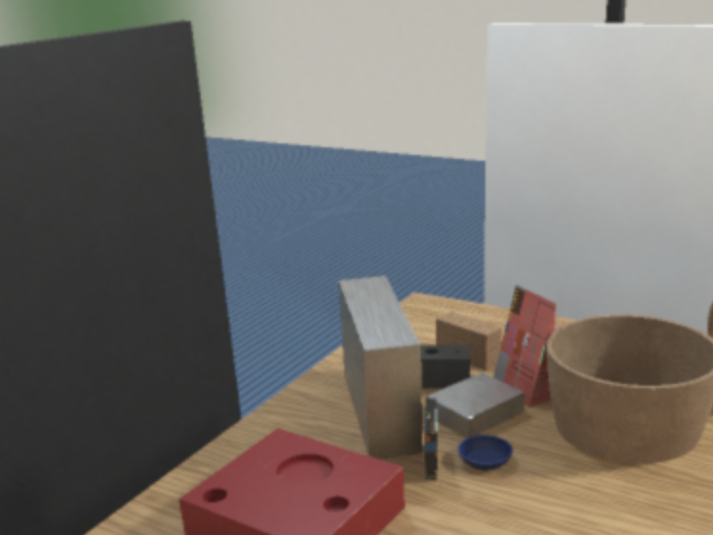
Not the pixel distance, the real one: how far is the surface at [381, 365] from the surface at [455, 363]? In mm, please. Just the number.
173
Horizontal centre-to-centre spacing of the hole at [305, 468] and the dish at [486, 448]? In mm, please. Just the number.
178
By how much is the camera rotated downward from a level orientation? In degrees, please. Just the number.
20
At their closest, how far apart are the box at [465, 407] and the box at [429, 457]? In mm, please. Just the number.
28
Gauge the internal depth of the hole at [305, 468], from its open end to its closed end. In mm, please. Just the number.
6
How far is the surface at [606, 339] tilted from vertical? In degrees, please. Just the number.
6
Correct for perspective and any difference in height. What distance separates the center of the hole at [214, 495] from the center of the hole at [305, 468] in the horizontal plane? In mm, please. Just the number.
80
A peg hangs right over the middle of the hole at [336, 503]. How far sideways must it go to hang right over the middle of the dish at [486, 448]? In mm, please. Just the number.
182
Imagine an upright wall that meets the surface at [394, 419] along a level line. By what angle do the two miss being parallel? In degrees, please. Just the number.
0
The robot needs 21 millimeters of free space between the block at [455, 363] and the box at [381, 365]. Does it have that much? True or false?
False.
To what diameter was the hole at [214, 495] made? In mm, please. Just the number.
21
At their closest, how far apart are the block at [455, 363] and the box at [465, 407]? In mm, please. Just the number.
13
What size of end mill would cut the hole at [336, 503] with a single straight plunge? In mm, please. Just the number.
22
